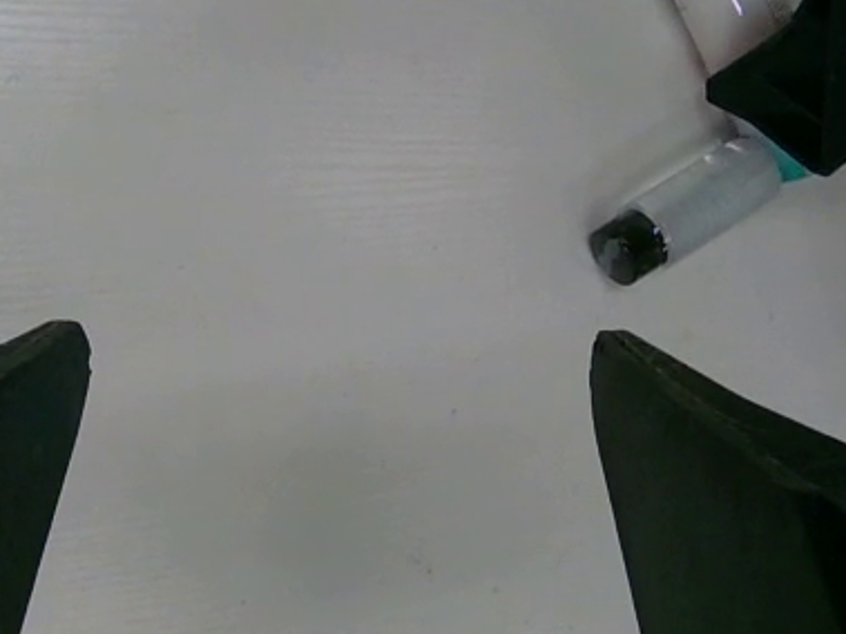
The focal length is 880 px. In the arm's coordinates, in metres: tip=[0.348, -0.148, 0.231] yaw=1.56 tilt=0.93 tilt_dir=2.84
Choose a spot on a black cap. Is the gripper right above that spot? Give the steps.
Black cap: pixel (630, 251)
Where the gripper would land: (162, 281)
Offset right in the picture ≈ 0.196 m
Offset up in the picture ≈ 0.013 m
Picture right, in the arm's axes = (cos(yaw), sin(yaw)) = (cos(1.56), sin(1.56)) = (0.011, 1.000)
Picture up, in the arm's axes = (-sin(yaw), cos(yaw)) = (-1.000, 0.011)
Move = offset right · picture right + offset up · picture up = 0.196 · (0.011, 1.000) + 0.013 · (-1.000, 0.011) = (-0.011, 0.196) m
New position = tip + move = (0.348, -0.148) + (-0.011, 0.196) = (0.337, 0.048) m
Distance to move = √((-0.011)² + 0.196²) = 0.196 m
Lined up (within 0.02 m)? 0.196 ≥ 0.02, so no
